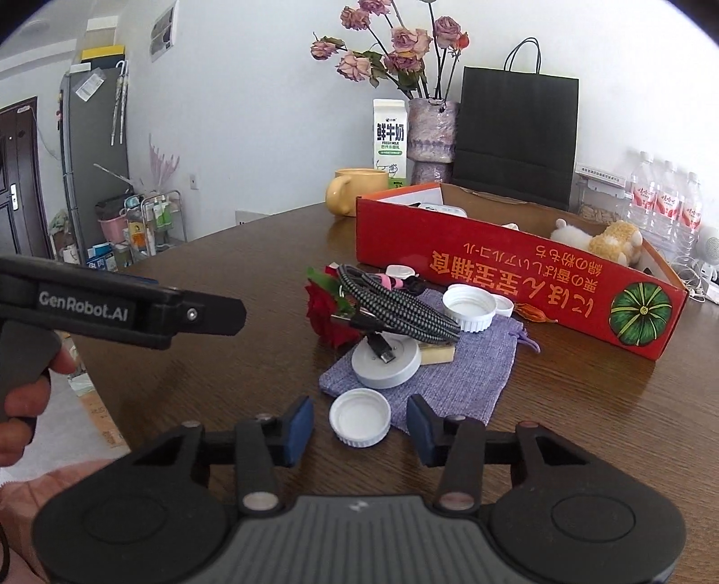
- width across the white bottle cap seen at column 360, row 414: 1.1in
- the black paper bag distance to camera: 20.2in
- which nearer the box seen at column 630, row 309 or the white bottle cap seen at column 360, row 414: the white bottle cap
